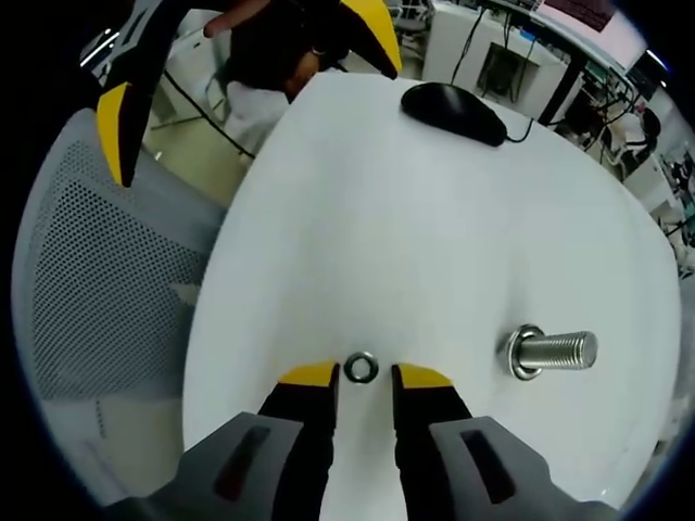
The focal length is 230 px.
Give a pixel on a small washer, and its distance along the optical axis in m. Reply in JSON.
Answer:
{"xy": [361, 367], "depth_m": 0.122}

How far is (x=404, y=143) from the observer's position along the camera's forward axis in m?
0.173

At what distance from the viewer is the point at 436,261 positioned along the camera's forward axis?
140 mm

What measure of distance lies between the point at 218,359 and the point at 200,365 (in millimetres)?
18

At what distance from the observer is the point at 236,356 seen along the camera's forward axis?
12.4 cm

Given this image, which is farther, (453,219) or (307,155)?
(307,155)

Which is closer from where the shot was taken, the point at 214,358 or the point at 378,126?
the point at 214,358

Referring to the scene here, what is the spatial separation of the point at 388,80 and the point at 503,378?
31.8 cm

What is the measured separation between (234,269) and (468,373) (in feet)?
0.544

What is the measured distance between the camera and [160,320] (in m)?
0.125

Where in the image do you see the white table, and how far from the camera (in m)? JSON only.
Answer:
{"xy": [380, 216], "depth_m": 0.151}

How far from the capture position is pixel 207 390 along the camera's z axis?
0.380 ft

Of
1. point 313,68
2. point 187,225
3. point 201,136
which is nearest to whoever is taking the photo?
point 187,225

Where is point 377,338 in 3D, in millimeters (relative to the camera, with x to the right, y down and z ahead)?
(12, 41, 127)

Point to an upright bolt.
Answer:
[547,352]

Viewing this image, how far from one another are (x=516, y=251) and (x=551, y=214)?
2.82 inches

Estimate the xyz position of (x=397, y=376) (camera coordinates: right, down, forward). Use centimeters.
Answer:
(1.9, 5.1, 9.7)

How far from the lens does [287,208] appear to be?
15.4 centimetres

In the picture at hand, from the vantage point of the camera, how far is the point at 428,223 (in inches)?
5.85

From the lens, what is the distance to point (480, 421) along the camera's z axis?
2.03 inches
